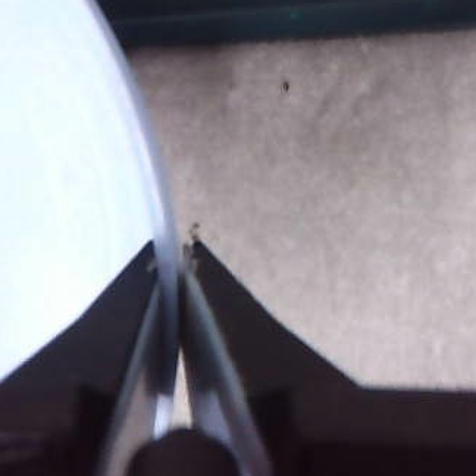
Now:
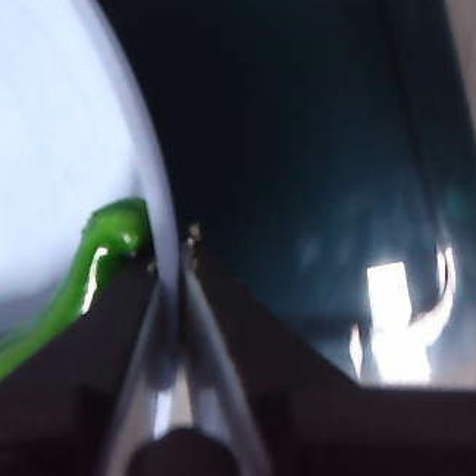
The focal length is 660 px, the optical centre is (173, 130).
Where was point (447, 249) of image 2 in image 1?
out of view
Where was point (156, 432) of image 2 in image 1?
moved
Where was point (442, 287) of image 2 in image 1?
out of view
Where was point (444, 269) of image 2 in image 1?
out of view
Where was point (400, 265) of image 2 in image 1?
out of view
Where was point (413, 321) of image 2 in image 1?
out of view
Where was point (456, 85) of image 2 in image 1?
out of view
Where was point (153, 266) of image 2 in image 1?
on the gripper
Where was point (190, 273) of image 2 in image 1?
on the gripper
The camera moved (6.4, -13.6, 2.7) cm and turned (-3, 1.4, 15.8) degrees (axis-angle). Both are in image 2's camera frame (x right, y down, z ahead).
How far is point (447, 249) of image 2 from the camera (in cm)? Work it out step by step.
Match in image 1: out of view, so can't triangulate
Depth ≈ 16.0 cm
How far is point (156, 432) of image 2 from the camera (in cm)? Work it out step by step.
Match in image 1: it moved, so can't triangulate
Depth ≈ 11.8 cm
